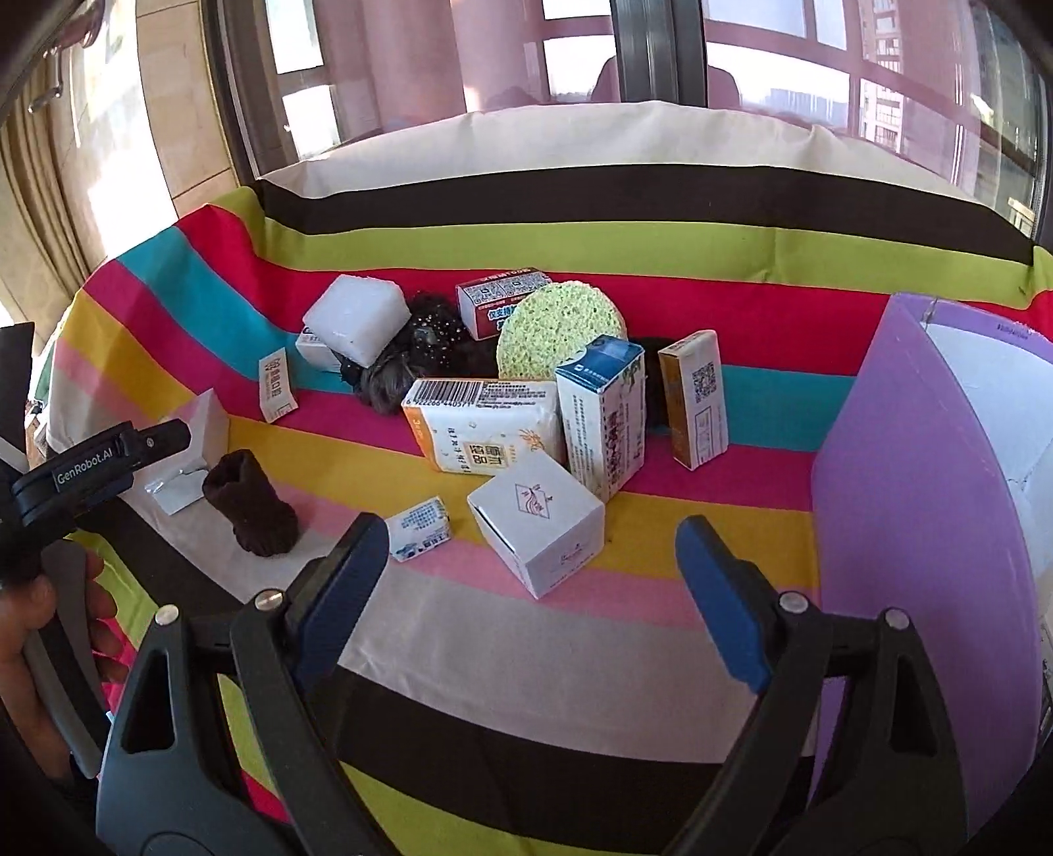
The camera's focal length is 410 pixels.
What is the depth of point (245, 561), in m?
0.176
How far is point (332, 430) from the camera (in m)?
0.243
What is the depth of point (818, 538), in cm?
15.2
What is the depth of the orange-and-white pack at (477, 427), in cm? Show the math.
Real span ≈ 6.9 cm
Edge pixels: (411, 427), (561, 427)
Span in the image = 561 - 411 = 150 px
Depth = focal length × real span / span in the image = 410 × 6.9 / 150 = 18.9 cm
